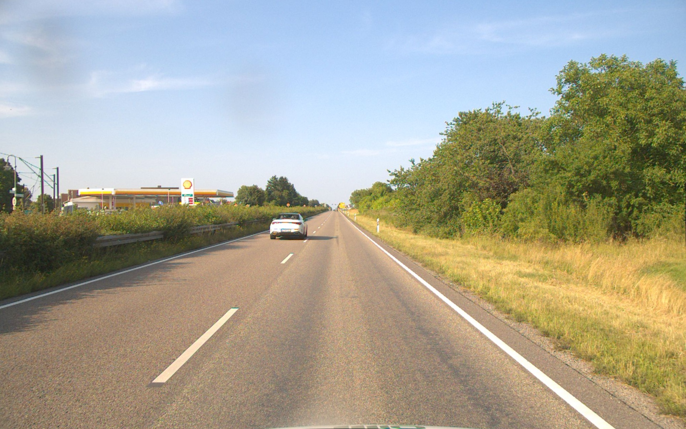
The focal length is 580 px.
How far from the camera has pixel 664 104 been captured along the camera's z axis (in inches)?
1353

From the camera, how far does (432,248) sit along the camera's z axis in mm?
23282

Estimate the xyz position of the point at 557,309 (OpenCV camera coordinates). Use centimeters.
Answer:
(335, 151, 926)

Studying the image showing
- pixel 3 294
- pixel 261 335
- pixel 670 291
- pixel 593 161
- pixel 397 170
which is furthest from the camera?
pixel 397 170

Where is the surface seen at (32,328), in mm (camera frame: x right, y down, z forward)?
(-4115, 1452, 7503)

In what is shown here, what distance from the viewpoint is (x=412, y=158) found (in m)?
48.1

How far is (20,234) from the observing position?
1142cm

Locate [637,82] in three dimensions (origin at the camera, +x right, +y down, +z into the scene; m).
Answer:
(16.30, -6.92, 32.56)

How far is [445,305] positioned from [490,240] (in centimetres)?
1939

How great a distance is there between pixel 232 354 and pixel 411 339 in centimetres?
214

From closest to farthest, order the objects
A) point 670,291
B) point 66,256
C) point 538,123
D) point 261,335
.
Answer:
point 261,335 < point 66,256 < point 670,291 < point 538,123

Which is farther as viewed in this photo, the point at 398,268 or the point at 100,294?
the point at 398,268

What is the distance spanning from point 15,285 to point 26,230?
1.28 meters

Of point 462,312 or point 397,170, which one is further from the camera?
point 397,170

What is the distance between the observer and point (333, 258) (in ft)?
62.1

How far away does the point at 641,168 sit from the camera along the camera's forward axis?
3301 centimetres

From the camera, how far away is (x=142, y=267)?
15.6m

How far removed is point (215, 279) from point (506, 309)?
21.8 feet

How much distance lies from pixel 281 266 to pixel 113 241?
16.2 ft

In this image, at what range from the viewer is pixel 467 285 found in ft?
40.5

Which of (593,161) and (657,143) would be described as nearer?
(657,143)

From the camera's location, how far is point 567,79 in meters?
34.7

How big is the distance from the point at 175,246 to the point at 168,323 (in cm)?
1356
